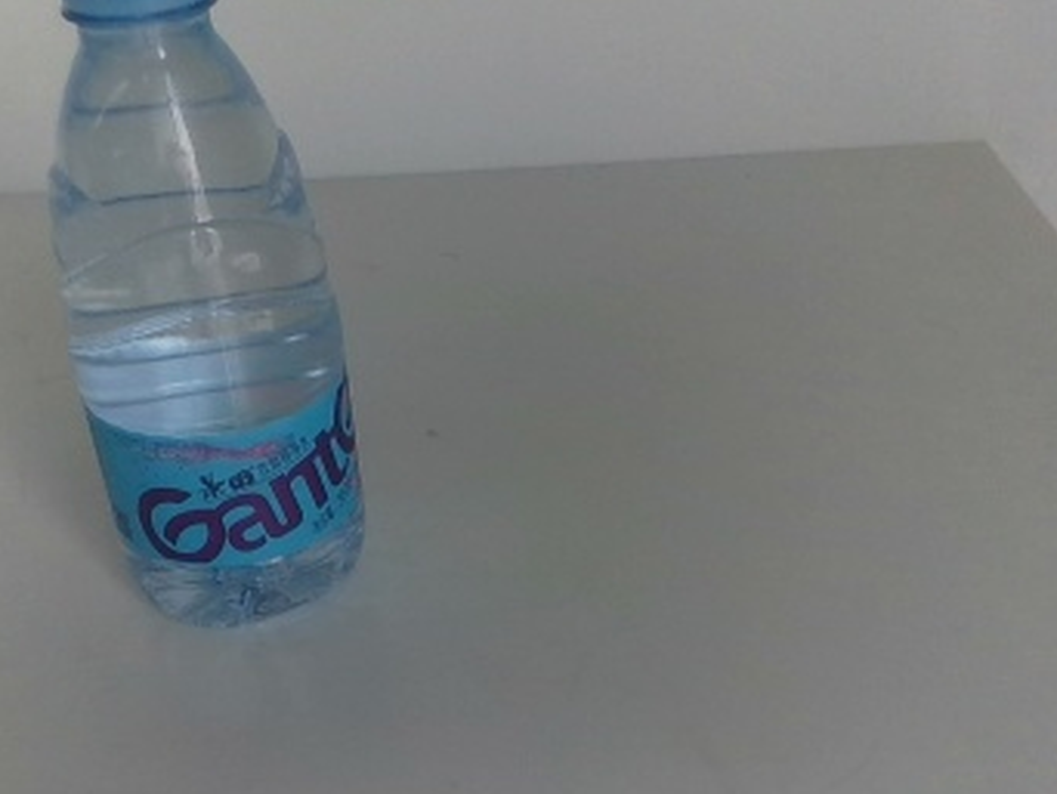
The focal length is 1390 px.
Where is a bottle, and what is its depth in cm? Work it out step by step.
Location: (186, 242)
Edge pixels: (68, 317), (325, 279)
Apparent span = sqrt((325 - 68)**2 + (317 - 279)**2) = 260 px
Physical span ~ 6.0 cm
Distance = focal length * physical span / apparent span = 1390 * 6.0 / 260 = 32.1 cm
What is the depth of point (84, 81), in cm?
30.8
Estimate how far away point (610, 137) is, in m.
0.626
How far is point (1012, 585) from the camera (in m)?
0.362
